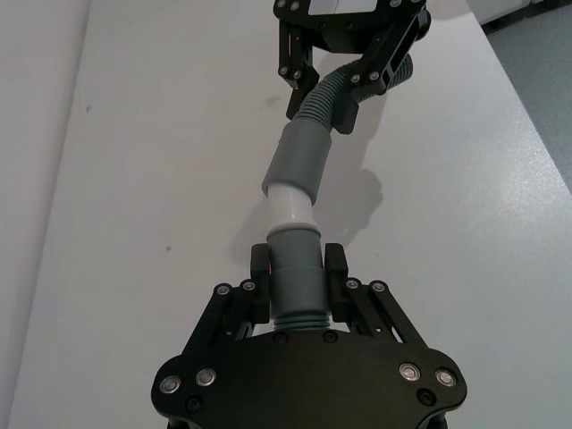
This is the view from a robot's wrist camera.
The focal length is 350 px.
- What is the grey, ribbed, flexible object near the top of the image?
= It is a corrugated hose.
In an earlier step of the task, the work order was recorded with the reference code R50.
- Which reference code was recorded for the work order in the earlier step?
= The recorded reference code was R50.
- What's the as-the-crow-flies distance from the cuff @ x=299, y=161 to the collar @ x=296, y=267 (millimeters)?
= 52
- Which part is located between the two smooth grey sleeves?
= A white cylindrical section is located between the two smooth grey sleeves.
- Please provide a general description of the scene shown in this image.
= Two black mechanical grippers are positioned above a pale, smooth surface. They hold grey tubular parts, including a ribbed hose, which meet at a white cylindrical section between them. A strip of grey is visible beyond the surface at the upper right.
